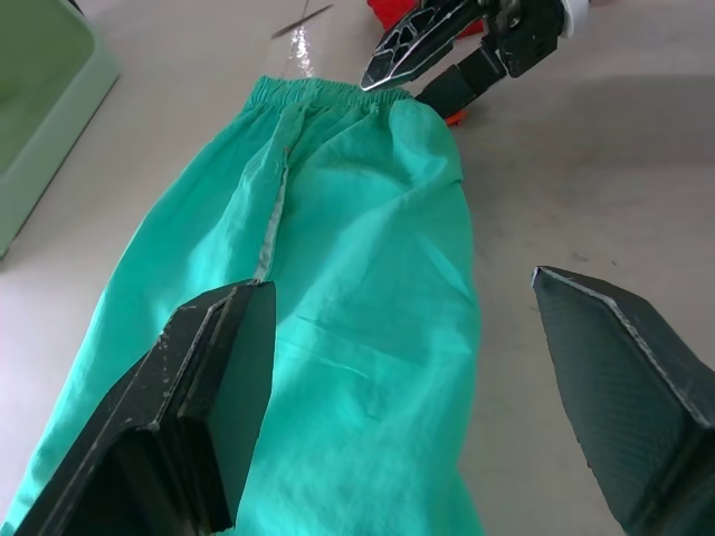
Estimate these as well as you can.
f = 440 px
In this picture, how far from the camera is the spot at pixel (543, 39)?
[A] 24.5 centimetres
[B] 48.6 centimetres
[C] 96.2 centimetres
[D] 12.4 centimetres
A
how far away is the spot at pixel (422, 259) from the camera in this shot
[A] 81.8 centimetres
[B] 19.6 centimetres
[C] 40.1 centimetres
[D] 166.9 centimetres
B
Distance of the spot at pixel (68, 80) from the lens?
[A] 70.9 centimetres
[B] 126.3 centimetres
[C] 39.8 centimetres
C
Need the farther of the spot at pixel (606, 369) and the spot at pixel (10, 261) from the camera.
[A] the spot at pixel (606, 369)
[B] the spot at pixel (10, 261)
B
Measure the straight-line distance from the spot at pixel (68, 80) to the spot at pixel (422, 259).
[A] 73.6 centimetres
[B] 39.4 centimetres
B
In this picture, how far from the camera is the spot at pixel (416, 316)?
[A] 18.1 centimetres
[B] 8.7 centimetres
A
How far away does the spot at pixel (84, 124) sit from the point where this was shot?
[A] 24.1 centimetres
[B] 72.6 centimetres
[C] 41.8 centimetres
C
